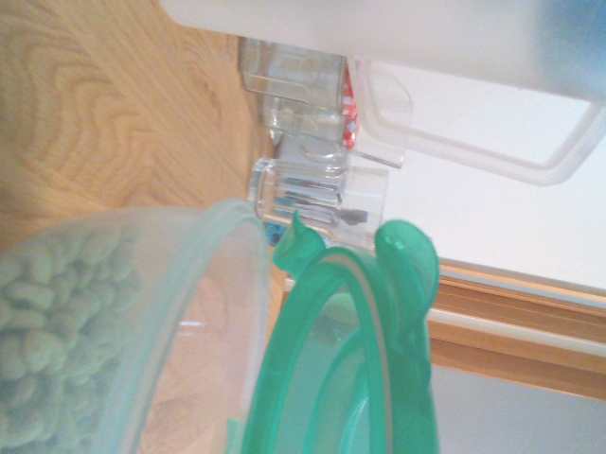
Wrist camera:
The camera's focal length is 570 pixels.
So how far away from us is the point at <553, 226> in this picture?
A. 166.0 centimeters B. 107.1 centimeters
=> B
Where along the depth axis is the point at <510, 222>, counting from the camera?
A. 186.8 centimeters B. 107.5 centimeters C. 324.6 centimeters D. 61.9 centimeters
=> B
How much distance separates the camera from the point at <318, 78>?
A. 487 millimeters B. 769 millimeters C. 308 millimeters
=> A
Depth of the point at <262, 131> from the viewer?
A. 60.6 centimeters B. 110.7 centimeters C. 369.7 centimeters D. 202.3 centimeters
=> A
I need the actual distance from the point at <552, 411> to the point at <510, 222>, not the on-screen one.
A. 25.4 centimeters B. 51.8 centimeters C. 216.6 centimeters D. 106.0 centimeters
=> C
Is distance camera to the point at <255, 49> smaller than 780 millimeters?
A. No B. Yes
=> B
